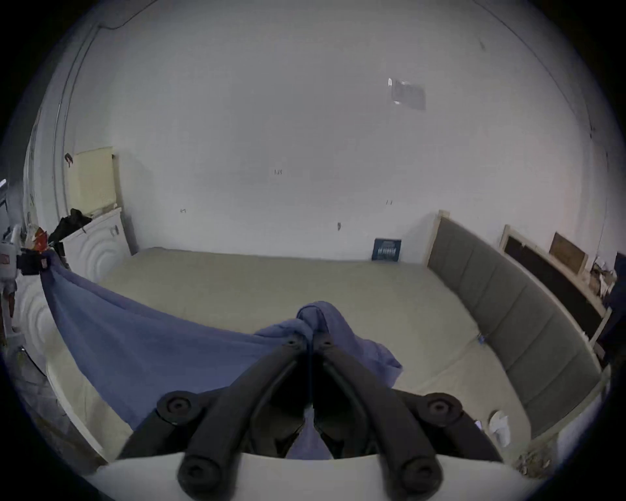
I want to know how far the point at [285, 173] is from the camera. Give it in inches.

35.3in, roughly.

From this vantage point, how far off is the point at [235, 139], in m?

The point at [235, 139] sits about 0.810m away.

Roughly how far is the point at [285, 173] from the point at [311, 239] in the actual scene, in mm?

393mm or so.

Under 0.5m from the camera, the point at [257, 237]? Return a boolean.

false

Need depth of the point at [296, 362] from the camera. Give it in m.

0.076m or so.

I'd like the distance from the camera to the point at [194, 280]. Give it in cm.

Its depth is about 78.8cm.

